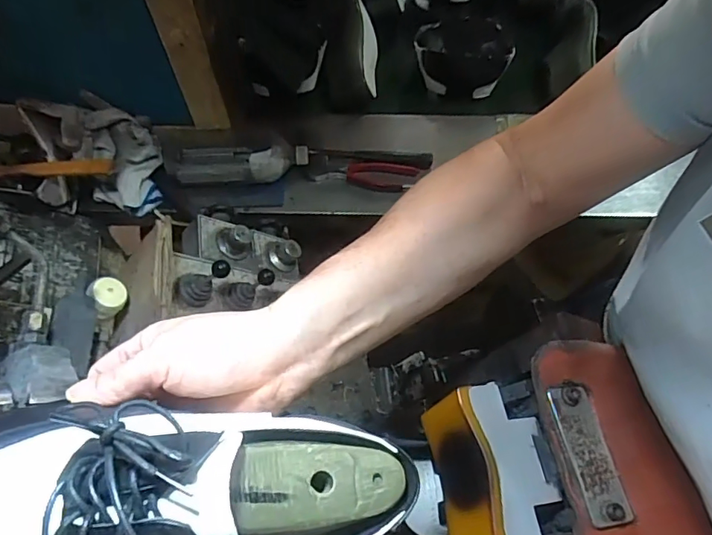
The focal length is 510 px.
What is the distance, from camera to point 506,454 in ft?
1.05

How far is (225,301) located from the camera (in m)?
0.65

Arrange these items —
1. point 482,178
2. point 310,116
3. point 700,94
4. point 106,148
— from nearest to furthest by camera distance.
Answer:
point 700,94 < point 482,178 < point 106,148 < point 310,116

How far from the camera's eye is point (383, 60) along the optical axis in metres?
1.04

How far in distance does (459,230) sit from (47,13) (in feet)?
2.13

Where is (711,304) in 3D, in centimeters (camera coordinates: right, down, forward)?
(19.3, 2.0, 28.1)

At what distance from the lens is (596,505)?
30.5 centimetres

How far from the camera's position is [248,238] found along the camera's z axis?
69.8cm

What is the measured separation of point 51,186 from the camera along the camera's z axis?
0.77m

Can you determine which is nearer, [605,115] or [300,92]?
[605,115]

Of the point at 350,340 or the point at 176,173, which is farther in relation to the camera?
the point at 176,173

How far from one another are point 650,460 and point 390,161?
2.155 feet

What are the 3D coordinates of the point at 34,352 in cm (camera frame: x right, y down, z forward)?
(-21.7, 5.7, 33.6)

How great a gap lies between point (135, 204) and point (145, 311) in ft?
1.00

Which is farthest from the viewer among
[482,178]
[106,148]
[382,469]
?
[106,148]

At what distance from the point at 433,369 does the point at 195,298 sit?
296 millimetres

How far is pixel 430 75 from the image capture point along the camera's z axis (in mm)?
1009

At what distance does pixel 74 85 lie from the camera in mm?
783

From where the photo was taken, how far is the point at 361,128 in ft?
3.18

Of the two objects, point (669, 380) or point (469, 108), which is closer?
point (669, 380)

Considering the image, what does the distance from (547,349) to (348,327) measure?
14.4 centimetres

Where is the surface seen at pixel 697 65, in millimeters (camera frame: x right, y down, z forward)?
(173, -102, 266)

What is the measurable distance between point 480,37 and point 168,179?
2.296ft
